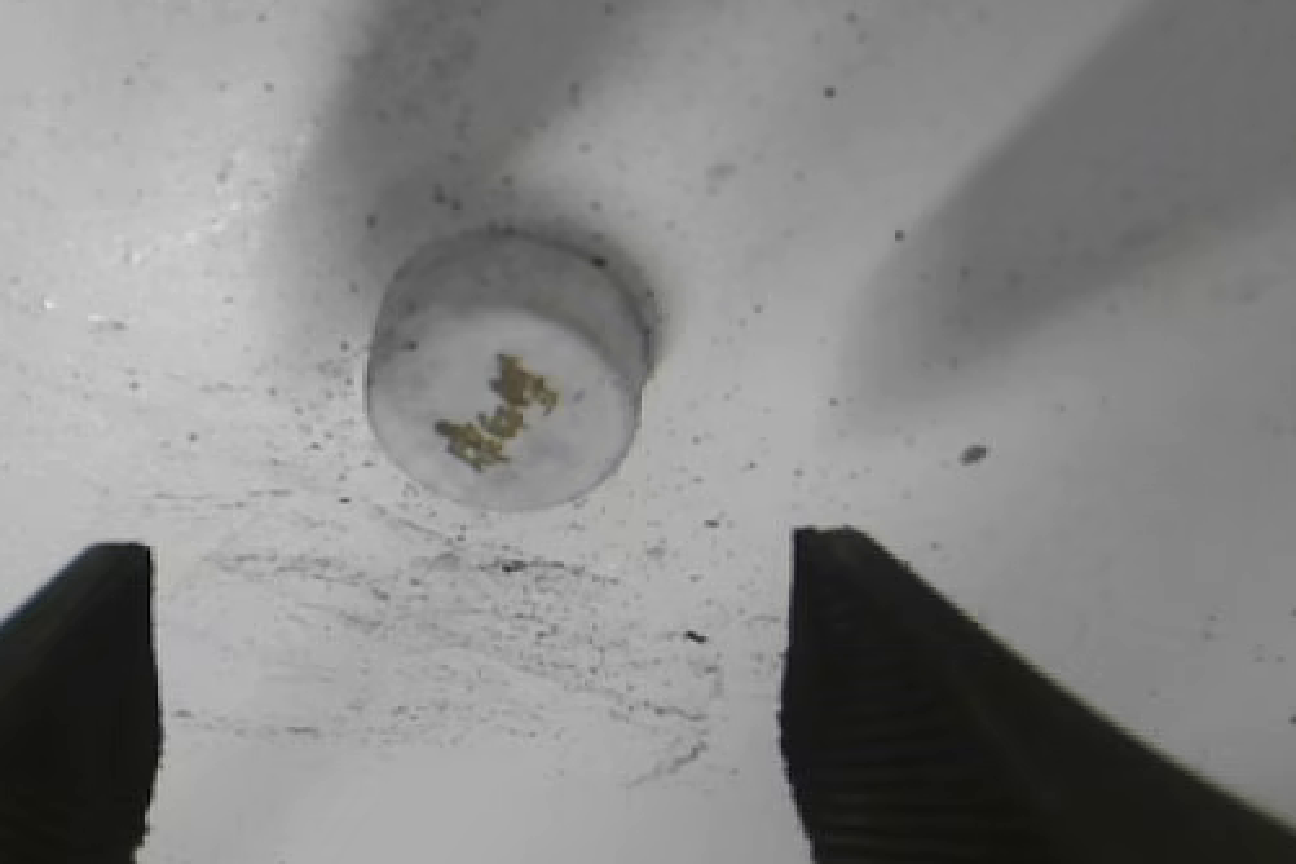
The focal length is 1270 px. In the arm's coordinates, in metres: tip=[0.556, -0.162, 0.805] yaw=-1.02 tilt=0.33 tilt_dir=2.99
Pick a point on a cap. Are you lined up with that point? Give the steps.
Cap: at (508, 373)
Going straight down, the gripper lands at: (511, 493)
Offset right in the image ≈ -0.001 m
Offset up in the image ≈ 0.016 m
Image right, in the arm's axes = (cos(yaw), sin(yaw)) = (cos(-1.02), sin(-1.02)) = (0.523, -0.852)
Image up, in the arm's axes = (-sin(yaw), cos(yaw)) = (0.852, 0.523)
Move = offset right × image right + offset up × image up = -0.001 × (0.523, -0.852) + 0.016 × (0.852, 0.523) = (0.013, 0.009) m
Goal = tip + move = (0.556, -0.162) + (0.013, 0.009) = (0.569, -0.153) m
Length of the move = √(0.013² + 0.009²) = 0.016 m
Lined up (within 0.02 m)? 0.016 < 0.02, so yes
